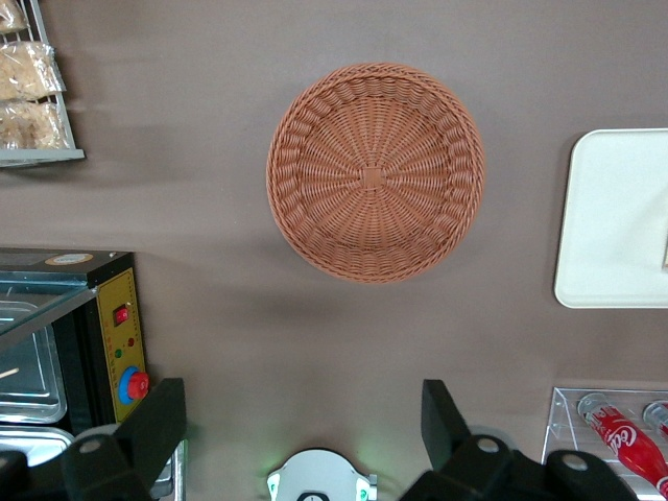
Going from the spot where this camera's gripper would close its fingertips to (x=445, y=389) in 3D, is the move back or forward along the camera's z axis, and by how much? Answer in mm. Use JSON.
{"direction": "back", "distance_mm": 27}

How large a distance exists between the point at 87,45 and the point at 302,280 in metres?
0.456

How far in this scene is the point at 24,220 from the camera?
64.5 cm

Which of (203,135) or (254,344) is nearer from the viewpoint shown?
(203,135)

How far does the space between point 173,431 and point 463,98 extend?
556mm

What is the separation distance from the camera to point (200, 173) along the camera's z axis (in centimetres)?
60.9

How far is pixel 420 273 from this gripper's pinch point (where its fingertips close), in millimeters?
427

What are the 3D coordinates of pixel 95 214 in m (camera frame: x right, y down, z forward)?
(-0.381, -0.066, 0.636)

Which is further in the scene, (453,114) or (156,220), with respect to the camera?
(156,220)

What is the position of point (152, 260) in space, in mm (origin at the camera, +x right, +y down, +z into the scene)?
(-297, 7, 651)

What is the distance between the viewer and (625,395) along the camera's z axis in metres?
0.664

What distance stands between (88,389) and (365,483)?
19.06 inches

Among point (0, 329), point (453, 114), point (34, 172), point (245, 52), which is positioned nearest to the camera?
point (0, 329)

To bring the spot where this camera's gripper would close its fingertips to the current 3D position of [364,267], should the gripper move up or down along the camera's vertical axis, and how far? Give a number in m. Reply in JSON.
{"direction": "up", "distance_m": 0.035}

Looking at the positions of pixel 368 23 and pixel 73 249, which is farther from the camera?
pixel 73 249

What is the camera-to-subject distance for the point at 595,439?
26.91 inches

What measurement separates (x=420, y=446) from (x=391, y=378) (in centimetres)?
14.6

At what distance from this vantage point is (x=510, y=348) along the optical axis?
0.656m

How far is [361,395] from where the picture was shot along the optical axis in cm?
69.5

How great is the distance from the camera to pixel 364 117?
1.847 feet

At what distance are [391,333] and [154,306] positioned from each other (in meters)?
0.395

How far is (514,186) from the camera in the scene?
58.8 centimetres

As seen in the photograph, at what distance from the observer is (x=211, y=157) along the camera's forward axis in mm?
602

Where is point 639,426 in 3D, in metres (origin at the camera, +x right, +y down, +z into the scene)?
(0.494, 0.278, 0.658)

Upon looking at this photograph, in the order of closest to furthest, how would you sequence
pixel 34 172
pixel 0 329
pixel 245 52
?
pixel 0 329, pixel 245 52, pixel 34 172

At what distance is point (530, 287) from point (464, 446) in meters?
0.587

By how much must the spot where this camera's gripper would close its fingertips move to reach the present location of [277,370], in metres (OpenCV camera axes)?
(-0.090, 0.143, 0.528)
